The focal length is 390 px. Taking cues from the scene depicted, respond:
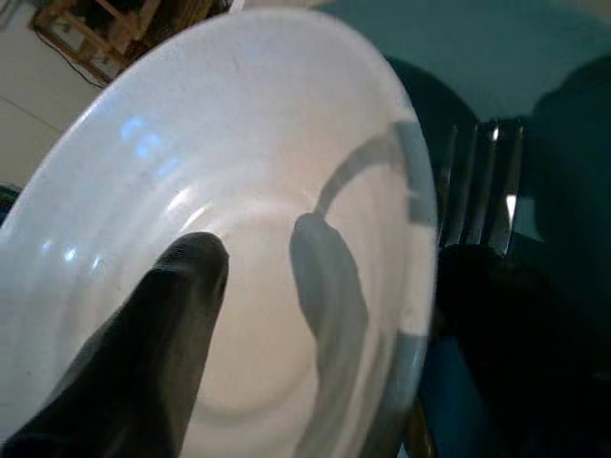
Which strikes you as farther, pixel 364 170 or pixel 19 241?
pixel 19 241

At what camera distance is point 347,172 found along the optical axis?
117 mm

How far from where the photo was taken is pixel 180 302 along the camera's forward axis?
7.2 centimetres

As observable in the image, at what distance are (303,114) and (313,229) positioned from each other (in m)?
0.040

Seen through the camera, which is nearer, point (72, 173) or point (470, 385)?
point (470, 385)

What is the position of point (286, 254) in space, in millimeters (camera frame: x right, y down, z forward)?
(-7, 11, 141)

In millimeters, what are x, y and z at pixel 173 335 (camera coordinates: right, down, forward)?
(-23, 19, 67)

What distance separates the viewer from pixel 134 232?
0.583 feet

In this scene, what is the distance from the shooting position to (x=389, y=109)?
0.085m

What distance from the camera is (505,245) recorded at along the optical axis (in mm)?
103

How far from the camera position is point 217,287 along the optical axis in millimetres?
92

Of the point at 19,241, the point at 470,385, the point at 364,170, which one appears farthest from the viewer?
the point at 19,241

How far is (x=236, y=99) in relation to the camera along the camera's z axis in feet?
0.491

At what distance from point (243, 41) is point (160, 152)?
0.207 feet

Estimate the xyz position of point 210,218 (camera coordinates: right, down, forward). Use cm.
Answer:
(-4.1, -0.2, 17.1)

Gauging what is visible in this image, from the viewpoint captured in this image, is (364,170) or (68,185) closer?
(364,170)

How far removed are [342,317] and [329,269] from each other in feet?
0.054

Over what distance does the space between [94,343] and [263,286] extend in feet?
0.261

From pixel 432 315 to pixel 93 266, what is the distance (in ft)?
0.522

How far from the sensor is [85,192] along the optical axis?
17.0 cm

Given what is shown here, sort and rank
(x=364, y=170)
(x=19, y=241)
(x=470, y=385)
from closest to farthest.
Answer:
(x=470, y=385) < (x=364, y=170) < (x=19, y=241)

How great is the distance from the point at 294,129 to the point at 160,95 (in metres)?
0.061

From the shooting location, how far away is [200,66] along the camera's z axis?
0.147m
